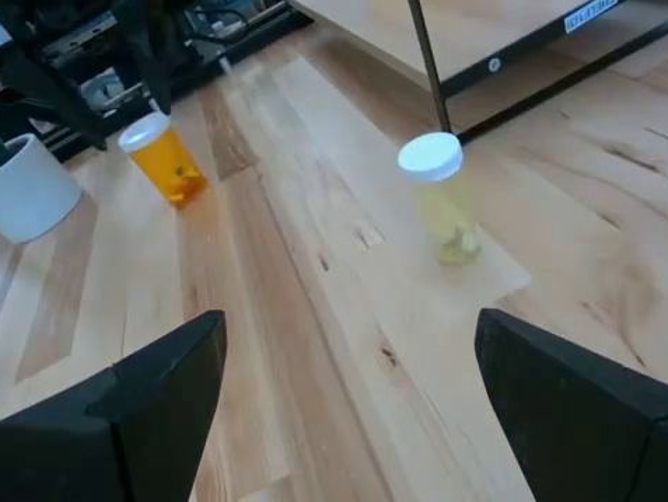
Input: Report the depth value at the white pot at column 23, row 198.
Output: 0.451 m
Input: Judging from the image, how far is the white pot at column 23, row 198 from the pale yellowish bottle at column 432, row 156?
Output: 0.425 m
Input: Judging by the image, how wide do you think the pale yellowish bottle at column 432, row 156 is?
Output: 0.024 m
Input: How far does the camera sit from the pale yellowish bottle at column 432, row 156?
Output: 0.190 m
